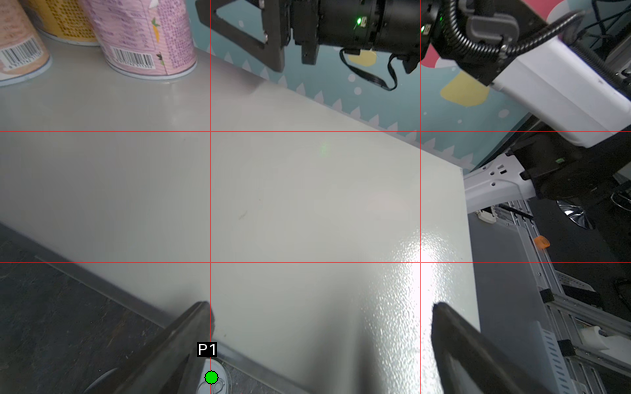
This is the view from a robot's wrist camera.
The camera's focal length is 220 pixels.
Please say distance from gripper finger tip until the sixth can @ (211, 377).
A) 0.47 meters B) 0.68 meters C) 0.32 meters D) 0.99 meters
C
